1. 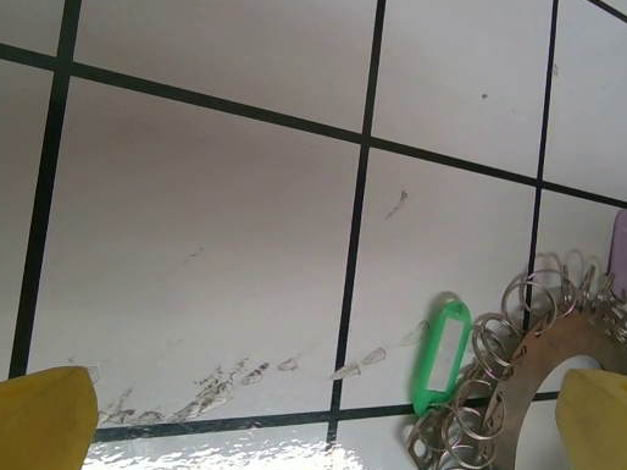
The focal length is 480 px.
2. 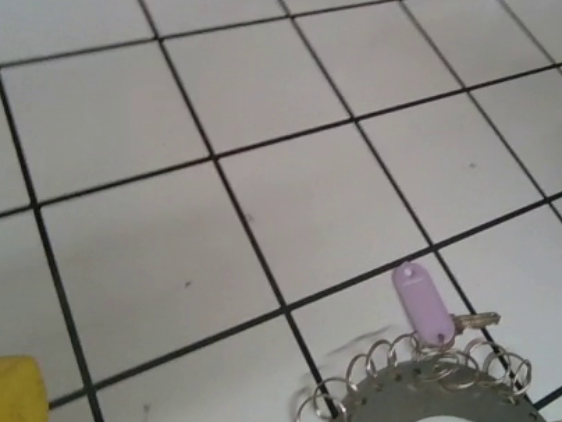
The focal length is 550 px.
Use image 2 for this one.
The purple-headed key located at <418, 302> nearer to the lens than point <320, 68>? Yes.
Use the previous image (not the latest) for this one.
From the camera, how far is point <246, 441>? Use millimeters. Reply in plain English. 160 mm from the camera.
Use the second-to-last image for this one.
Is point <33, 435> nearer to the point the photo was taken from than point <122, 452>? Yes.
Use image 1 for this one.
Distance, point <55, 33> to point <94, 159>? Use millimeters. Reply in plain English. 35 mm
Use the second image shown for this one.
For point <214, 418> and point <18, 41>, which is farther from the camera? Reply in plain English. Point <18, 41> is farther.
